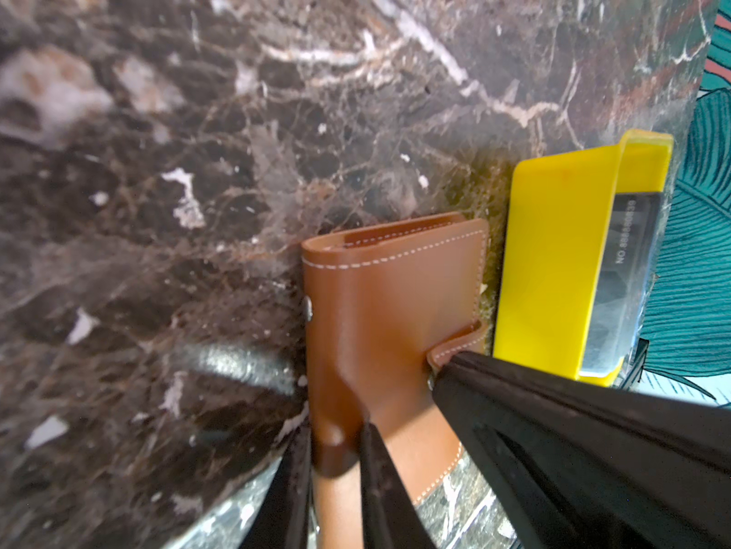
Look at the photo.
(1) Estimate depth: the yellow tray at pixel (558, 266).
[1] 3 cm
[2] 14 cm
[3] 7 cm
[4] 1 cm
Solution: [2]
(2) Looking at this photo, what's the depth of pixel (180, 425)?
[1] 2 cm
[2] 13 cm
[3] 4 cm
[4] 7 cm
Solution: [4]
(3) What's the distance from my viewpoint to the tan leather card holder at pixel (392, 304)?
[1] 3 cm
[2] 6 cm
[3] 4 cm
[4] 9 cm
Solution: [4]
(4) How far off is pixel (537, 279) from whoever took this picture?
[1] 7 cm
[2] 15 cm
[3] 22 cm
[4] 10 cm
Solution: [2]
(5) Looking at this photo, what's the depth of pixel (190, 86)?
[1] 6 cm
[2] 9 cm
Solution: [1]
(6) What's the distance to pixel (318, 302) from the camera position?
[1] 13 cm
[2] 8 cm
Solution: [2]
